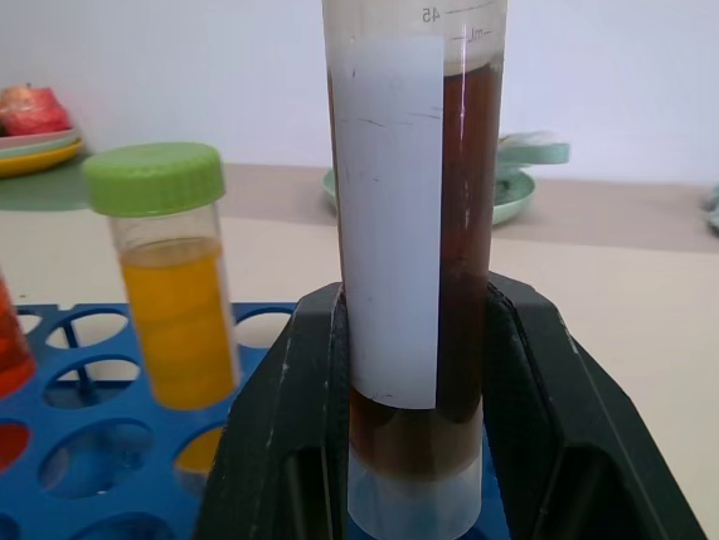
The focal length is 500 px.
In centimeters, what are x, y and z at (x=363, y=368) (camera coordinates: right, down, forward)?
(0.1, 1.7, 8.6)

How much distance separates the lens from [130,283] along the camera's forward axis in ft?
0.440

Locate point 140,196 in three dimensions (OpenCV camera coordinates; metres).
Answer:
(-0.053, -0.018, 0.119)

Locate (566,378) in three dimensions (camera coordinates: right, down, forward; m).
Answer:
(0.027, 0.014, 0.064)

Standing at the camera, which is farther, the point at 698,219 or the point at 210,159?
the point at 698,219

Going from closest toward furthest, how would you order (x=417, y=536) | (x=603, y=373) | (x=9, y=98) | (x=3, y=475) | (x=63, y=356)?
(x=603, y=373) → (x=417, y=536) → (x=3, y=475) → (x=63, y=356) → (x=9, y=98)

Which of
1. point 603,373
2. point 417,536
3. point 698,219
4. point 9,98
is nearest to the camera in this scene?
point 603,373

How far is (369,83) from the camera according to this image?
0.228 feet

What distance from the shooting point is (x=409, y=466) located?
0.089 meters

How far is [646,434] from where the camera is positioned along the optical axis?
0.060 metres

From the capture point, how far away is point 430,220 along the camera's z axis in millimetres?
73

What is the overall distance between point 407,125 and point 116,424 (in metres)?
0.126

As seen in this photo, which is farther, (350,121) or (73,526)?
(73,526)

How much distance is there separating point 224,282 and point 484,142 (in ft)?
0.300

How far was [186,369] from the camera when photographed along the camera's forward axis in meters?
0.141

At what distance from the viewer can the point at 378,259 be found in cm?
7.7

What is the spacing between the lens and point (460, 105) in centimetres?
7.0

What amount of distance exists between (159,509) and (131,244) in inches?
2.52

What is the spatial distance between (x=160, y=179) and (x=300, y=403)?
78 millimetres

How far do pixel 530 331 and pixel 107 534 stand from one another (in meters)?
0.103

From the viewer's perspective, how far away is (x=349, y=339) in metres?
0.088

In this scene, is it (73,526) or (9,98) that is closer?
(73,526)
